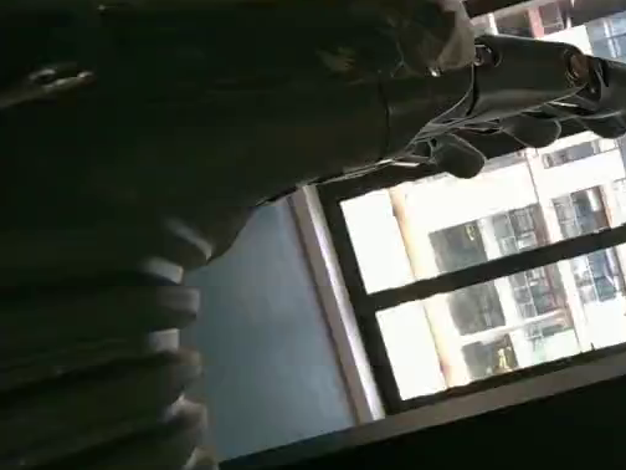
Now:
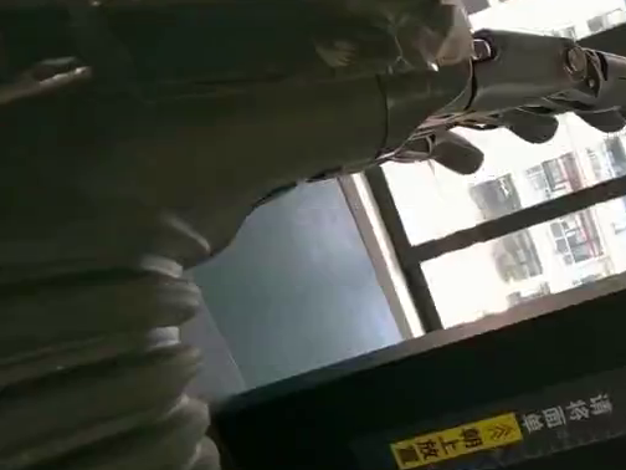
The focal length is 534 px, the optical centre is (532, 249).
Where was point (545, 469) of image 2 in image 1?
out of view
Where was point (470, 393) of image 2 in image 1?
out of view
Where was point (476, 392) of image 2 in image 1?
out of view
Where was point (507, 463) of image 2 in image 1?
out of view
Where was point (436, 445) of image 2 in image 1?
out of view
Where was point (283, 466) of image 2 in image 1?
out of view
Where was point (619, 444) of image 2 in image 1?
out of view
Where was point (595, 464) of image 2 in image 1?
out of view
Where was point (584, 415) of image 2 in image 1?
out of view
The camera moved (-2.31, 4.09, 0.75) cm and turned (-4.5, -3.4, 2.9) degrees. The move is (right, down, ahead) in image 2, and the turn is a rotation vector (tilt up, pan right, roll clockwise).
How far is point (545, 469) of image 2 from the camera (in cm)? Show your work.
Same point in image 1: out of view, so can't triangulate
Estimated depth ≈ 37.1 cm
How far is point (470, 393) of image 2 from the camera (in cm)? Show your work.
Same point in image 1: out of view, so can't triangulate
Estimated depth ≈ 36.5 cm
